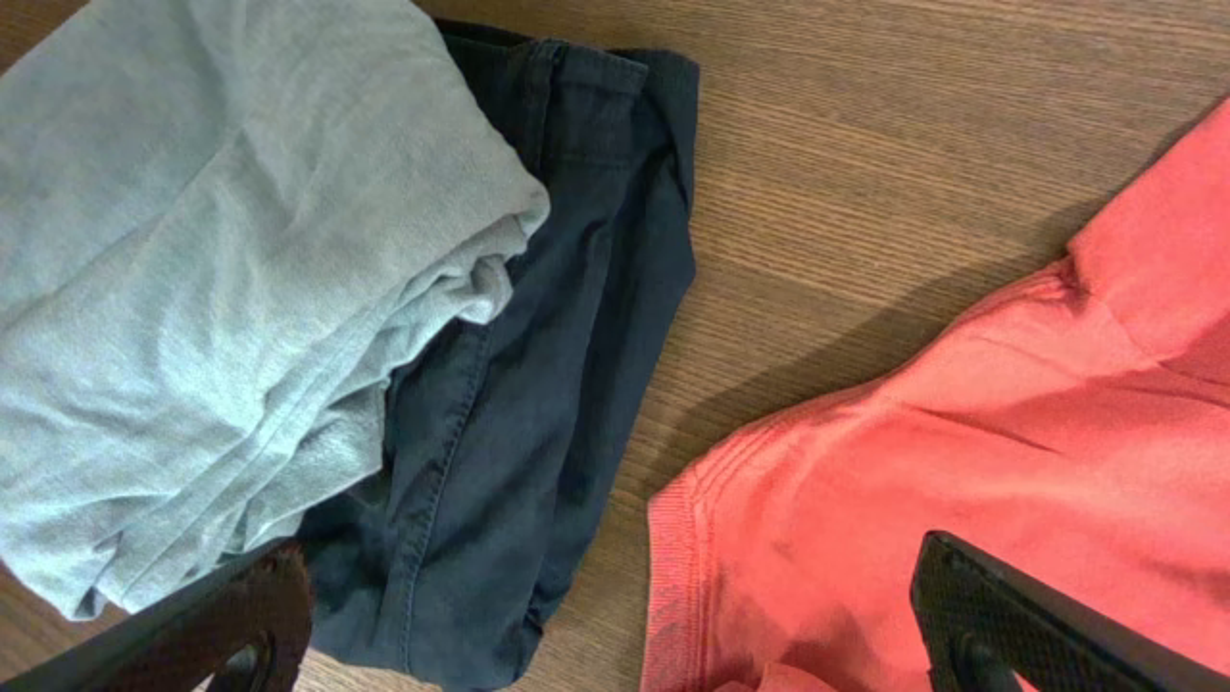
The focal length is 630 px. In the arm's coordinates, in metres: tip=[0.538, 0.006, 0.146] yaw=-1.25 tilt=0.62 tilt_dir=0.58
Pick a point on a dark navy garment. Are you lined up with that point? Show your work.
Dark navy garment: pixel (450, 541)
Spot straight below the gripper: (680, 492)
Gap right in the image ≈ -0.074 m
Gap up in the image ≈ -0.016 m
Image right, in the arm's axes = (cos(yaw), sin(yaw)) = (cos(-1.25), sin(-1.25)) = (0.315, -0.949)
Image up, in the arm's axes = (-sin(yaw), cos(yaw)) = (0.949, 0.315)
Move = gap right × image right + gap up × image up = -0.074 × (0.315, -0.949) + (-0.016) × (0.949, 0.315) = (-0.038, 0.065) m
Target = tip + move = (0.538, 0.006) + (-0.038, 0.065) = (0.500, 0.071) m
Distance to move = √((-0.038)² + 0.065²) = 0.075 m
Lined up (within 0.02 m)? 0.075 ≥ 0.02, so no
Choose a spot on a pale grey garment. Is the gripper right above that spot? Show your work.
Pale grey garment: pixel (275, 202)
Spot straight below the gripper: (680, 492)
Gap right in the image ≈ -0.111 m
Gap up in the image ≈ 0.085 m
Image right, in the arm's axes = (cos(yaw), sin(yaw)) = (cos(-1.25), sin(-1.25)) = (0.315, -0.949)
Image up, in the arm's axes = (-sin(yaw), cos(yaw)) = (0.949, 0.315)
Move = gap right × image right + gap up × image up = -0.111 × (0.315, -0.949) + 0.085 × (0.949, 0.315) = (0.046, 0.132) m
Target = tip + move = (0.538, 0.006) + (0.046, 0.132) = (0.584, 0.138) m
Distance to move = √(0.046² + 0.132²) = 0.140 m
Lined up (within 0.02 m)? 0.140 ≥ 0.02, so no
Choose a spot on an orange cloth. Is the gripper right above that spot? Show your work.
Orange cloth: pixel (1034, 443)
Spot straight below the gripper: (680, 492)
Gap right in the image ≈ 0.121 m
Gap up in the image ≈ 0.019 m
Image right, in the arm's axes = (cos(yaw), sin(yaw)) = (cos(-1.25), sin(-1.25)) = (0.315, -0.949)
Image up, in the arm's axes = (-sin(yaw), cos(yaw)) = (0.949, 0.315)
Move = gap right × image right + gap up × image up = 0.121 × (0.315, -0.949) + 0.019 × (0.949, 0.315) = (0.056, -0.109) m
Target = tip + move = (0.538, 0.006) + (0.056, -0.109) = (0.594, -0.103) m
Distance to move = √(0.056² + (-0.109)²) = 0.123 m
Lined up (within 0.02 m)? 0.123 ≥ 0.02, so no
